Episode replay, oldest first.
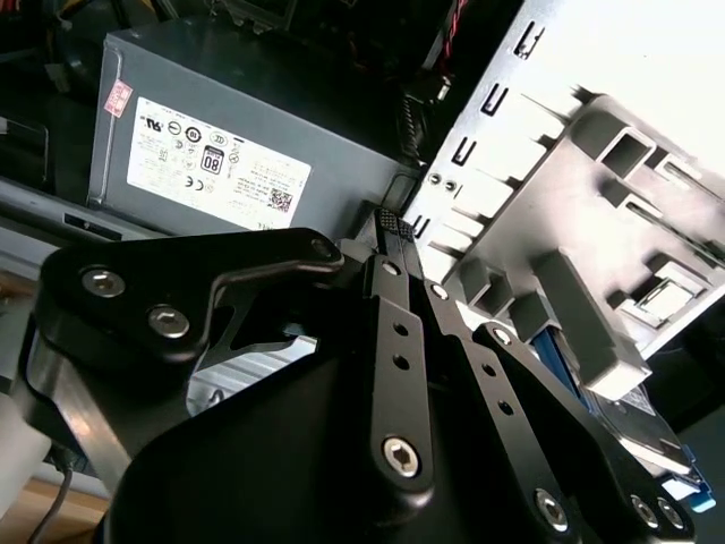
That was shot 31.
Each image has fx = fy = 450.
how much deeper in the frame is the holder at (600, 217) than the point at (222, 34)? 131 mm.
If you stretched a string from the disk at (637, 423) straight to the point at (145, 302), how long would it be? 376 mm.
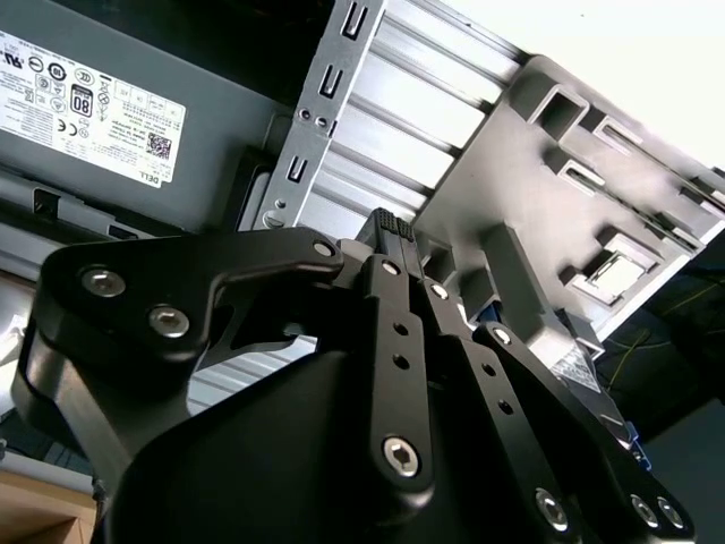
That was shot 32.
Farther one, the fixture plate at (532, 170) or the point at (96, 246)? The fixture plate at (532, 170).
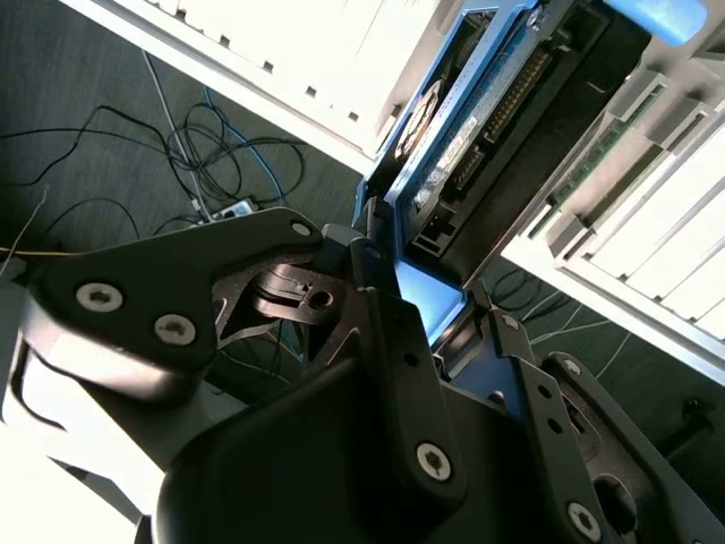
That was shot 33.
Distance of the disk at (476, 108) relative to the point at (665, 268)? 350 mm.
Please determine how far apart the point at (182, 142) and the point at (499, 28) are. 1318 mm.
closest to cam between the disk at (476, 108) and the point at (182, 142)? The disk at (476, 108).
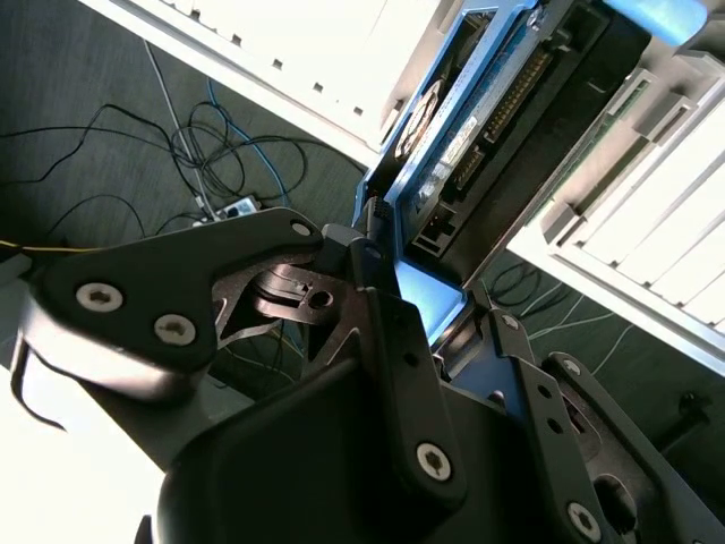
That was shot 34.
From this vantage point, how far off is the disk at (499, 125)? 123 mm.
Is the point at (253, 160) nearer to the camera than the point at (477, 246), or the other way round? The point at (477, 246).
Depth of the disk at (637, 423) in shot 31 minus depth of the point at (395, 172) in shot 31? 136 mm.
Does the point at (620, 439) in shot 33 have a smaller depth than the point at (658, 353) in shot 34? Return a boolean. True
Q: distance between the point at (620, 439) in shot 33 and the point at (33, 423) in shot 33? 119 mm.
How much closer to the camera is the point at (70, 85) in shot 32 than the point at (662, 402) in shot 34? 1289 mm.
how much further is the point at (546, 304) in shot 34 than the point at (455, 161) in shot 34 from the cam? 1259 mm.
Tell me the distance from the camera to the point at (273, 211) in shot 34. 113 mm.
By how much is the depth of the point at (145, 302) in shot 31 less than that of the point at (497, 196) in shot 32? 295 mm.
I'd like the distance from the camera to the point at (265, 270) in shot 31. 96 mm.
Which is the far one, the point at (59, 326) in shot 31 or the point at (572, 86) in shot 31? The point at (572, 86) in shot 31.
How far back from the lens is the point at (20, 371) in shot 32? 78 mm.
